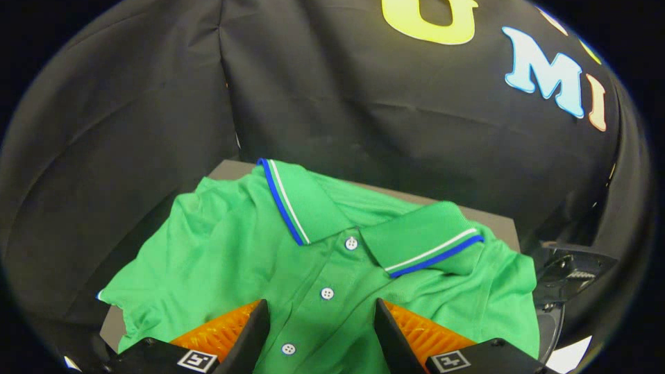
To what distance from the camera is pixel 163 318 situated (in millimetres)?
116

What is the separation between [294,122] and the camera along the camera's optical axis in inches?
27.93

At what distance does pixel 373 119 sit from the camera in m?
0.684

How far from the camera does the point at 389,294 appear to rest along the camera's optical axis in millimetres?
139

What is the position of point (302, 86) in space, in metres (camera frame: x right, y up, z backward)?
(-0.086, 0.354, -0.625)

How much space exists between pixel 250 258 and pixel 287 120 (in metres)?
0.625

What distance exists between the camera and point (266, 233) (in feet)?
0.603

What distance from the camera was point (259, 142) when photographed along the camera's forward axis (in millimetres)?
755

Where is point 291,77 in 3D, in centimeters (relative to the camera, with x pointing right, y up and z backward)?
(-11.9, 38.2, -60.2)

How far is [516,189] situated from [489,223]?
717 millimetres

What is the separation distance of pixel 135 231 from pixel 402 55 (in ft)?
3.142

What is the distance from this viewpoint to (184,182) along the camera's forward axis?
1.910ft

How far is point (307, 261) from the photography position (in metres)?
0.165

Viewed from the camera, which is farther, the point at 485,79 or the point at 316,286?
the point at 485,79

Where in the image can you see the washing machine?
(564, 273)

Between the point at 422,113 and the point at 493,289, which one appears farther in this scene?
the point at 422,113

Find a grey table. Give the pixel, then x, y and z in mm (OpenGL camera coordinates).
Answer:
(224,168), at (-151, 33, -296)

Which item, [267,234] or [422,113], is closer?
[267,234]

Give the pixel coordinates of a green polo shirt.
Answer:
[321, 283]

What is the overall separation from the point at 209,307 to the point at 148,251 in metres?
0.111
